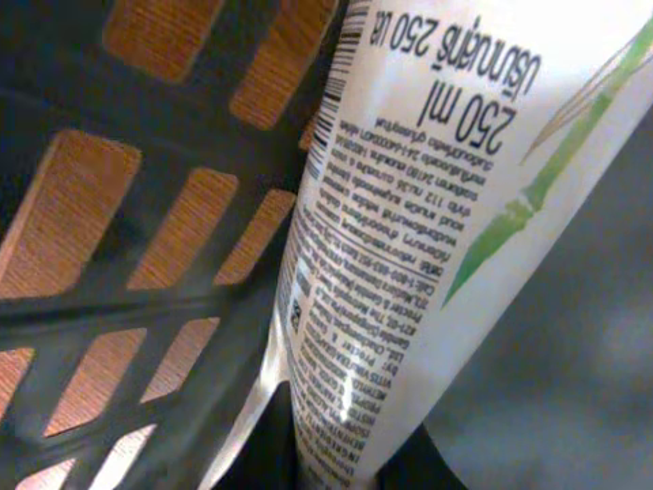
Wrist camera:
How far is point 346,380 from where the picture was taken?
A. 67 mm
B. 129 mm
A. 67 mm
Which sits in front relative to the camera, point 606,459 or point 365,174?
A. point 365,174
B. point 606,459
A. point 365,174
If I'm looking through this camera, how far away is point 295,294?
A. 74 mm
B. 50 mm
A. 74 mm
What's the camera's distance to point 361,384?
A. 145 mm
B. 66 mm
B. 66 mm
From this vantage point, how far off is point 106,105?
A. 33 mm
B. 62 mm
B. 62 mm
